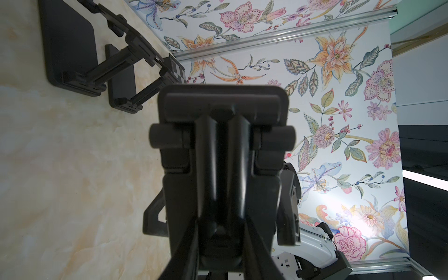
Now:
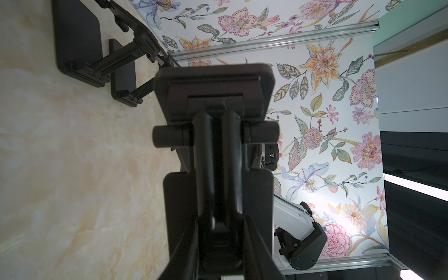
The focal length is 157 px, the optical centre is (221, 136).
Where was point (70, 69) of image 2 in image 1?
[61, 80]
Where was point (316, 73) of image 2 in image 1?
[327, 67]
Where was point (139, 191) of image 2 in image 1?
[142, 200]
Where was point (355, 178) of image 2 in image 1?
[370, 177]
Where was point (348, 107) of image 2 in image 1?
[362, 102]
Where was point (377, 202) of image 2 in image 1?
[395, 203]
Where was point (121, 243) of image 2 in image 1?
[123, 257]
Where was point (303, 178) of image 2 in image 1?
[314, 179]
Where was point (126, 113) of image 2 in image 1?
[126, 120]
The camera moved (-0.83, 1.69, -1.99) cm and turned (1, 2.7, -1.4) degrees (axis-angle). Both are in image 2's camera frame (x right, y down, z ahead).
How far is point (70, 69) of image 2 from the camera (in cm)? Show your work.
Same point in image 1: (61, 80)
Lens distortion: small
With the camera's turn undone = (61, 80) rotated by (-1, -2.7, 1.4) degrees = (48, 76)
Disparity in x = 48 - 70 = -22 px
Pixels from centre = 48 - 221 = -173 px
Depth = (focal length * move right - pixels from centre * move ahead) / disparity = (157 * (-0.83) - (-173) * (-1.99)) / (-22) = (-130.31 - 344.27) / (-22) = -474.58 / (-22) = 21.6 cm
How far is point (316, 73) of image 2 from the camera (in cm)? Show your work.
Same point in image 1: (327, 67)
Lens distortion: small
With the camera's turn undone = (327, 67) rotated by (-1, -2.7, 1.4) degrees = (317, 75)
Disparity in y = 75 - 73 = 2 px, too small to triangulate
Estimated depth ~ 75.5 cm
